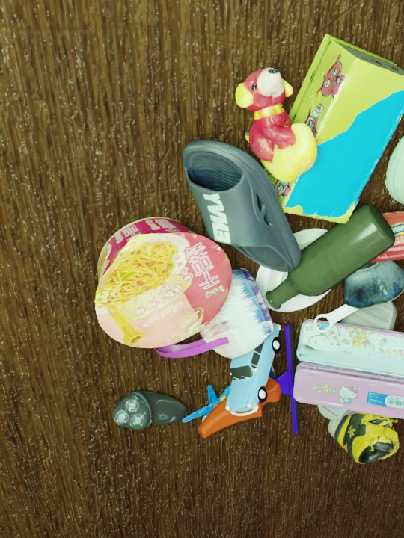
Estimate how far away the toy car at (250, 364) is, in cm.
103.4
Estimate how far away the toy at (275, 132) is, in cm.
83.3
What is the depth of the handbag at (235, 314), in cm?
98.3
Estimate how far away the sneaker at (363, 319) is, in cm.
120.0
